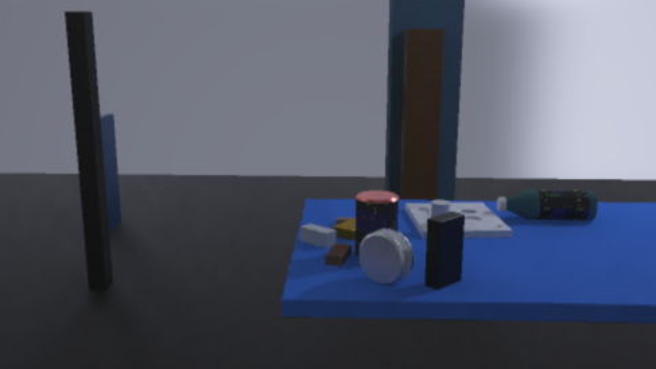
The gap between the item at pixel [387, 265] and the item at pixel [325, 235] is 14.7 centimeters.
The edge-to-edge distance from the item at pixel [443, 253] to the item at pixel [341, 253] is 15.3 centimeters.
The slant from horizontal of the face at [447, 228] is 89°.
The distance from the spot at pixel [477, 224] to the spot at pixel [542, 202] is 15.9 centimeters.
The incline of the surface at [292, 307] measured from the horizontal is 89°.
